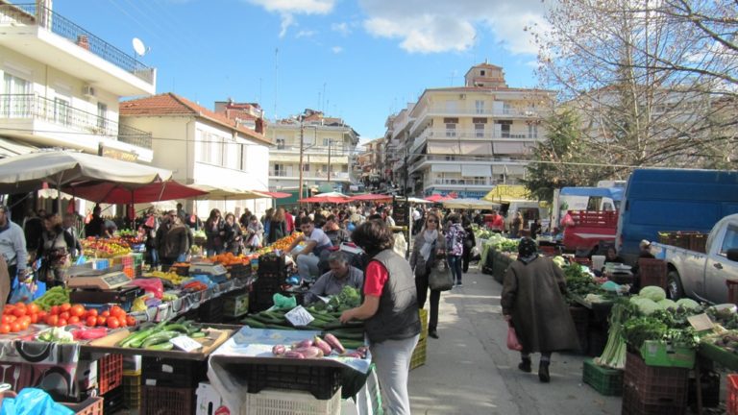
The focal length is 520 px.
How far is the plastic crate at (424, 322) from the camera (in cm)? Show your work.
Edges: (423, 308), (423, 340)
Real size ≈ 40.4 cm
Size in the image = 340 - 308 = 32 px
Depth = focal length × real size / size in the image = 520 × 40.4 / 32 = 656.5 cm
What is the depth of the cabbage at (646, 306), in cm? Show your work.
Edges: (630, 298), (656, 311)
Real size ≈ 31.8 cm
Size in the image = √((656 - 630)² + (311 - 298)²) = 29 px
Depth = focal length × real size / size in the image = 520 × 31.8 / 29 = 570.2 cm
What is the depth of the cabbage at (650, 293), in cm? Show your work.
Edges: (640, 289), (666, 297)
Real size ≈ 34.5 cm
Size in the image = √((666 - 640)² + (297 - 289)²) = 27 px
Depth = focal length × real size / size in the image = 520 × 34.5 / 27 = 664.4 cm
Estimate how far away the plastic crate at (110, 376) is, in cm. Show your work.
Edges: (107, 353), (107, 393)
Real size ≈ 35.9 cm
Size in the image = 393 - 353 = 40 px
Depth = focal length × real size / size in the image = 520 × 35.9 / 40 = 466.7 cm
